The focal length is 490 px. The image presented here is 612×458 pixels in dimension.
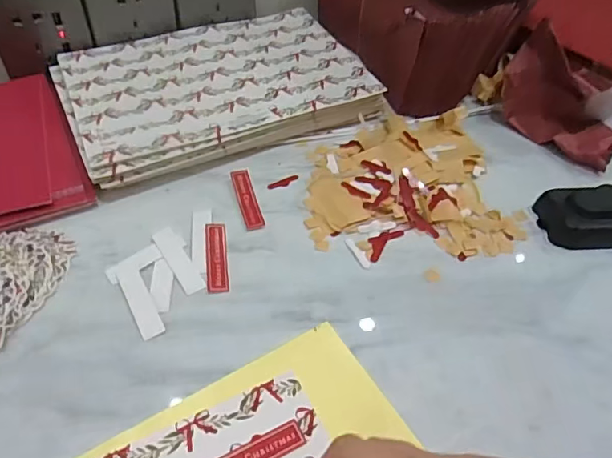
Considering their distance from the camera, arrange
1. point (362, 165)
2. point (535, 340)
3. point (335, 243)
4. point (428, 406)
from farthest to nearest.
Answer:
1. point (362, 165)
2. point (335, 243)
3. point (535, 340)
4. point (428, 406)

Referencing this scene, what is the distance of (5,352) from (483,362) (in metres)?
0.296

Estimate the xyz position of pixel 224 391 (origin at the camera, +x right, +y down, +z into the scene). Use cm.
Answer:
(-4.8, 9.6, 29.0)

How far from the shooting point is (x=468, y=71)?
45.2 centimetres

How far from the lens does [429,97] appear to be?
0.462 metres

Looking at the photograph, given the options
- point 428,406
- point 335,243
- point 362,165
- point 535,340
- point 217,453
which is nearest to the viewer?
point 217,453

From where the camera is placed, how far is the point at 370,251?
365 millimetres

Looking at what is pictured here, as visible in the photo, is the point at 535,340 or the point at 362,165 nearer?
the point at 535,340

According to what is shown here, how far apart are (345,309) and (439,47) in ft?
0.806

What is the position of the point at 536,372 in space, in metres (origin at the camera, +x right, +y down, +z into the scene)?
(0.140, 0.088, 0.311)

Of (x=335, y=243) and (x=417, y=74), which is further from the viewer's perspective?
(x=417, y=74)

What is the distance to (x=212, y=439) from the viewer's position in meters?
0.271

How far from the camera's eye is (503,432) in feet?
0.944

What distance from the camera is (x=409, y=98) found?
46.6 cm

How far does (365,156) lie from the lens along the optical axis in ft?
1.400

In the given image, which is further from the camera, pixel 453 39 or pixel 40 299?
pixel 453 39

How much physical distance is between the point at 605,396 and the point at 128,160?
355 mm

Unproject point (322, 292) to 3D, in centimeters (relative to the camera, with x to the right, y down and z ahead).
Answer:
(1.1, 4.4, 34.0)

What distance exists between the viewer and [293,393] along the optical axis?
292 mm

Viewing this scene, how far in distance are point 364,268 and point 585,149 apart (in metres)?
0.228

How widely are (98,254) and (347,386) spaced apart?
0.641 ft

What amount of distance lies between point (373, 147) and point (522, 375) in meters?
0.216

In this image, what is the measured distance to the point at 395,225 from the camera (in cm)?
38.4
